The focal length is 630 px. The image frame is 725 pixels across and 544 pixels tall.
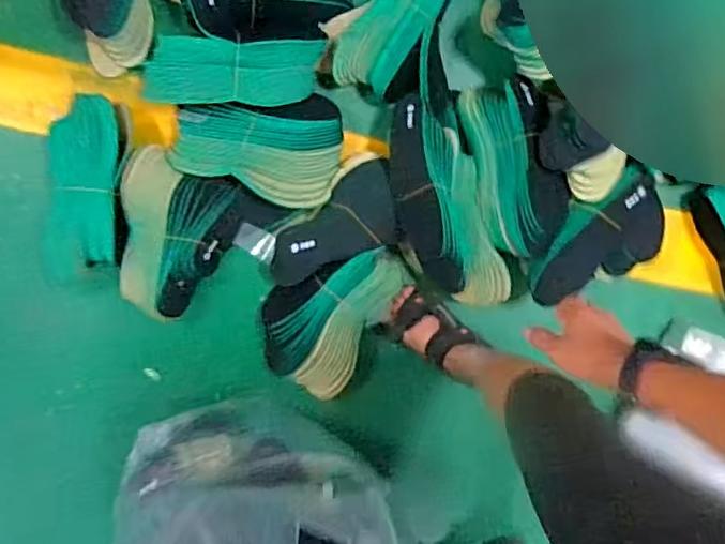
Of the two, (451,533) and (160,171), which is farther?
(451,533)

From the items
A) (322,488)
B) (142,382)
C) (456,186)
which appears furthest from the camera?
(142,382)

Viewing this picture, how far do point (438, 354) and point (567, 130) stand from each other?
42.2 cm

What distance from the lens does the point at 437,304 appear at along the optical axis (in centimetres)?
108.7

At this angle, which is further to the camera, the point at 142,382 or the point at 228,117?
the point at 142,382

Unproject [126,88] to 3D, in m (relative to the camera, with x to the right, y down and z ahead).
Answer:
(-0.381, -0.297, 1.021)

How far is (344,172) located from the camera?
1.050 m

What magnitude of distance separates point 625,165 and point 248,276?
637mm

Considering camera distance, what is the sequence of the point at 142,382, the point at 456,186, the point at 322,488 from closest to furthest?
the point at 322,488 < the point at 456,186 < the point at 142,382

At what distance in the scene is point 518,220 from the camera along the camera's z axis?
1.020 metres

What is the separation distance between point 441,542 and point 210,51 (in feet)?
3.079

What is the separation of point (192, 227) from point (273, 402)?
34.2 cm

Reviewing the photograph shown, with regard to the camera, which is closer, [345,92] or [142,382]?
[345,92]

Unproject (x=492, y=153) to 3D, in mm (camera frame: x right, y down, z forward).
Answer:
(207, -189, 1006)

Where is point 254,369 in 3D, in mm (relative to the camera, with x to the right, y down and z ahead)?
(-192, 174, 1121)

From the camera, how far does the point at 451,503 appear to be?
3.906 feet

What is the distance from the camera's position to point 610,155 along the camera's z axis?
0.955 meters

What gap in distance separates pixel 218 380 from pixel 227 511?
0.414 metres

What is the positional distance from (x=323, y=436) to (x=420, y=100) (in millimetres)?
612

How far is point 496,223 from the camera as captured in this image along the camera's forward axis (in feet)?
3.345

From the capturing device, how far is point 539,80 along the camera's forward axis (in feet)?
3.262

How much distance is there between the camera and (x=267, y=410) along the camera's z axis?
3.677ft

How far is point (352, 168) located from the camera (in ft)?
3.451
